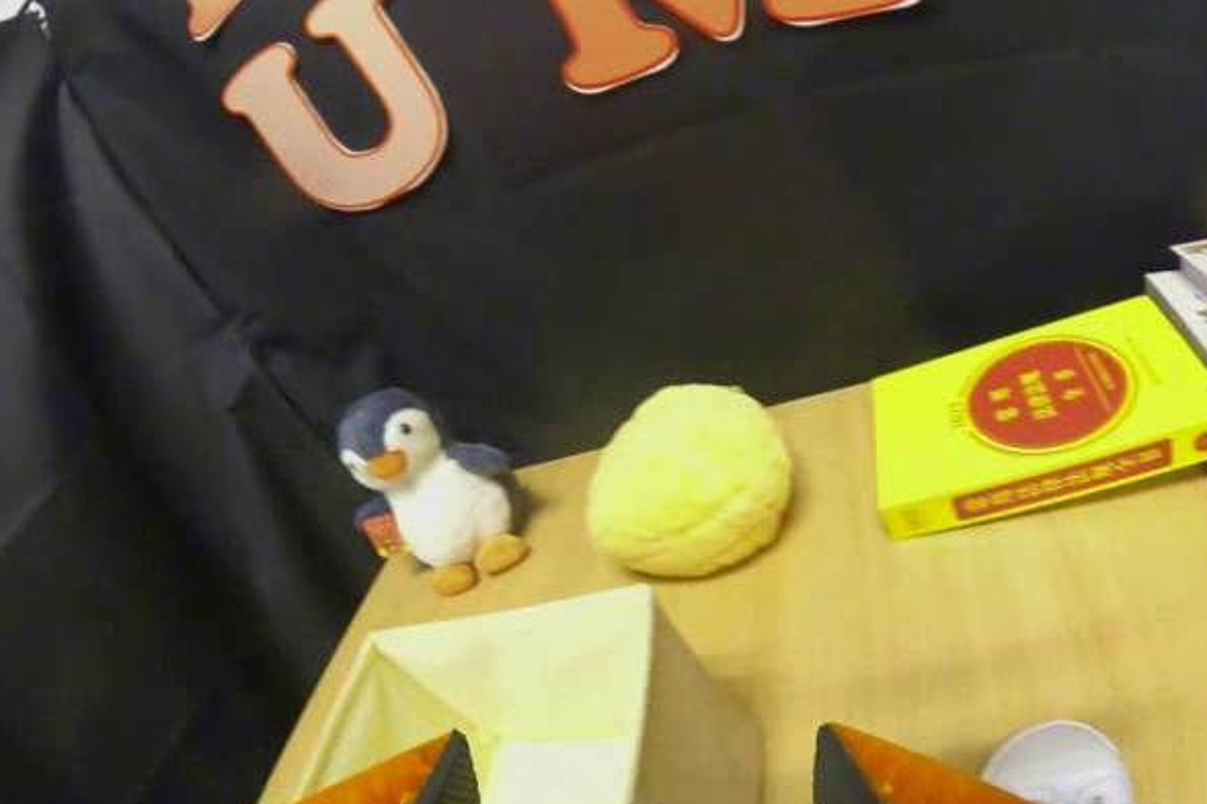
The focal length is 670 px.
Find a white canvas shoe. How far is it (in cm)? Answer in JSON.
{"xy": [1056, 766], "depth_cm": 25.8}
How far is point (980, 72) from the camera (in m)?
0.454
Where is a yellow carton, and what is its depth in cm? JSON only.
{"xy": [1074, 407], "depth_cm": 40.4}
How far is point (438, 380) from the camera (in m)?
0.897
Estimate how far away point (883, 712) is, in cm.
35.4
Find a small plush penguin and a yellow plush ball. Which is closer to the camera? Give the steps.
Small plush penguin: pixel (436, 474), depth ~ 61.7 cm
Yellow plush ball: pixel (690, 485), depth ~ 47.0 cm
Depths: 47.0 < 61.7
Closer to the camera: yellow plush ball
